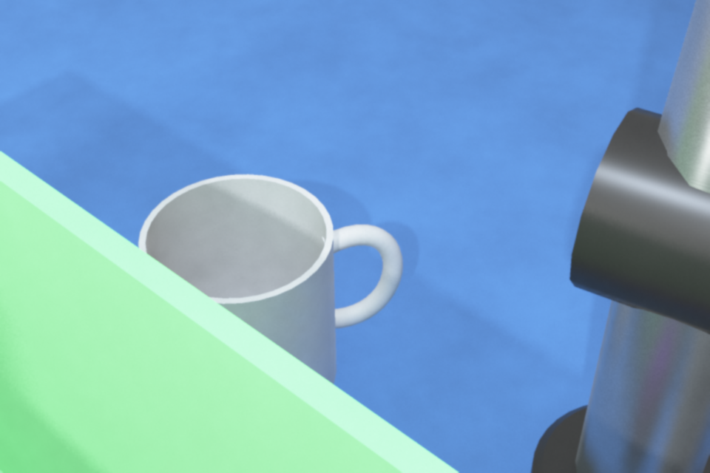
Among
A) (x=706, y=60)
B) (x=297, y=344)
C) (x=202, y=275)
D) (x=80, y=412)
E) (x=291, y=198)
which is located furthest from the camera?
(x=202, y=275)

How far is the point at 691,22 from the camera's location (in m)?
0.322

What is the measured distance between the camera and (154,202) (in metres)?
0.631

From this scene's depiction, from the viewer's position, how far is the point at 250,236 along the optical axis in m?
0.527

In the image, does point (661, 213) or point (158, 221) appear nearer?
point (661, 213)

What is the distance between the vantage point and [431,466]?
222 mm

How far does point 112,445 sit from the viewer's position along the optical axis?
0.348 metres

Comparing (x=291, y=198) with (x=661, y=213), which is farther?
(x=291, y=198)

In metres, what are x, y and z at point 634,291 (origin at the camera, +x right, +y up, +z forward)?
(0.091, -0.018, 0.340)

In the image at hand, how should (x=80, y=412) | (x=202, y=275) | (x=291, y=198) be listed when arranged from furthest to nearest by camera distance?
(x=202, y=275), (x=291, y=198), (x=80, y=412)

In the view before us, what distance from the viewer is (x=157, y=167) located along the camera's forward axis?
0.657m

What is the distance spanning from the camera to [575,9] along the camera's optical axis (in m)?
0.803

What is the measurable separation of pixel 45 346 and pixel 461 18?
525 mm

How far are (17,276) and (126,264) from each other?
7.5 centimetres

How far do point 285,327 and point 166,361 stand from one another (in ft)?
0.593

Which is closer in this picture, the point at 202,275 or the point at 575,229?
the point at 202,275

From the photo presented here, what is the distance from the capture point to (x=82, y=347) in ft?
1.047

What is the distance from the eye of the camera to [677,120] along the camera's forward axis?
32.5 cm

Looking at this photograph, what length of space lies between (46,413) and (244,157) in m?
0.308

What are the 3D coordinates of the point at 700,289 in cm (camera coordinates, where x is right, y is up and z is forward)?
(10.7, -1.6, 32.5)

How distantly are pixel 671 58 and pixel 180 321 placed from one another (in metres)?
0.579

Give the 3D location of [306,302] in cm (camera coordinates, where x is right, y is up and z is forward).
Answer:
(-2.1, -2.9, 45.8)

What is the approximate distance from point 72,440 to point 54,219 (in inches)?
4.95
